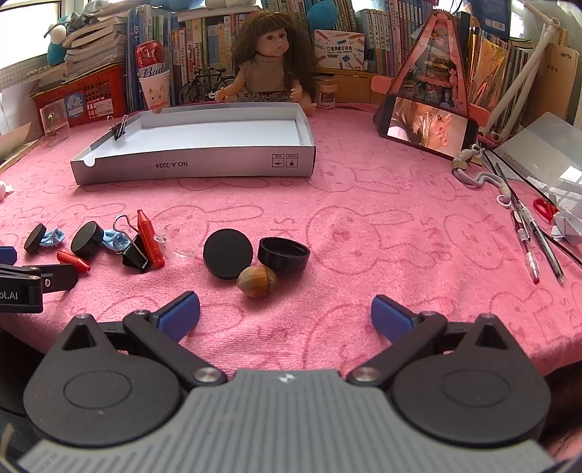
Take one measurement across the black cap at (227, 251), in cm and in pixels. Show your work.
Actual size ≈ 3.3 cm
Edge pixels: (209, 270), (244, 235)
Size in pixels = √((244 - 209)² + (270 - 235)²) = 49 px
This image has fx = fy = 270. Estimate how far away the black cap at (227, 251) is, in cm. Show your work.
Depth = focal length × actual size / size in pixels = 270 × 3.3 / 49 = 18.2 cm
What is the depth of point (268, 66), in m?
0.48
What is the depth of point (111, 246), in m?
0.18
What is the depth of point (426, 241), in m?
0.21
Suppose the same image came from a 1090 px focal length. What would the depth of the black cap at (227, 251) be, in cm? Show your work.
Depth = focal length × actual size / size in pixels = 1090 × 3.3 / 49 = 73.4 cm
